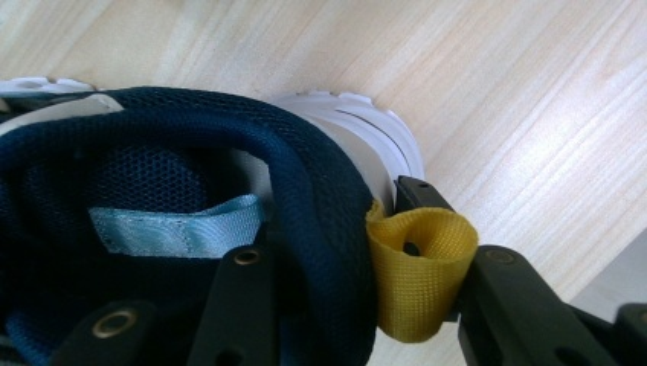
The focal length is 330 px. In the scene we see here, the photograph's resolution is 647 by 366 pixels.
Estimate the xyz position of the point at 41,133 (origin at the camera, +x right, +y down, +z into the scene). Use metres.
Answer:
(-0.064, -0.011, 0.074)

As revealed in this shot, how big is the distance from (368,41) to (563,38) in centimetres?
8.9

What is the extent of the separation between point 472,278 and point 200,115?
7.2cm

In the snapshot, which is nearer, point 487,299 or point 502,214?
point 487,299

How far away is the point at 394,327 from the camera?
2.86 inches

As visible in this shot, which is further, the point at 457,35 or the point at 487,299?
the point at 457,35

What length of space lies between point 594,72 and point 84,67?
23.2 centimetres

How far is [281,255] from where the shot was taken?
0.077 m

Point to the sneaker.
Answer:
[229, 176]

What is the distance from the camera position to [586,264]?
17.0cm

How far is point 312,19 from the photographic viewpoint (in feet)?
0.475

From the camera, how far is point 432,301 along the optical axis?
0.069m

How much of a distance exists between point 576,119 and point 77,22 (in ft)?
0.758

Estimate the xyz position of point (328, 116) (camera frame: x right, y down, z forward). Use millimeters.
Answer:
(2, -27, 132)

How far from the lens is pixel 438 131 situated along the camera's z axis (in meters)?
0.156

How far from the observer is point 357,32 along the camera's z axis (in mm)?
146

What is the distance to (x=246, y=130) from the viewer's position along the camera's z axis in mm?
79

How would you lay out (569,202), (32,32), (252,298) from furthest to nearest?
(569,202) → (32,32) → (252,298)
